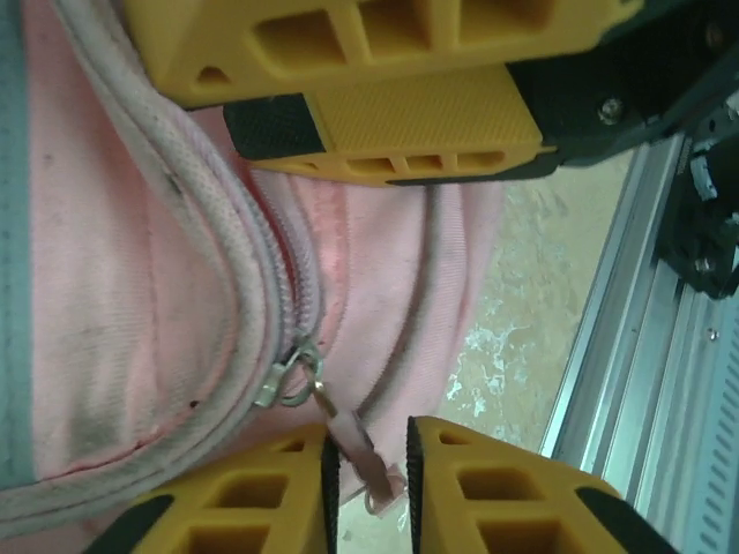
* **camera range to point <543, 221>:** 288 millimeters
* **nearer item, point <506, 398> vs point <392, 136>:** point <392, 136>
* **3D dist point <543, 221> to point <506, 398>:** 117 millimeters
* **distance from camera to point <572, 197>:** 306 millimeters
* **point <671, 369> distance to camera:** 305 millimeters
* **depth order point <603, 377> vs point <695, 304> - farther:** point <695, 304>
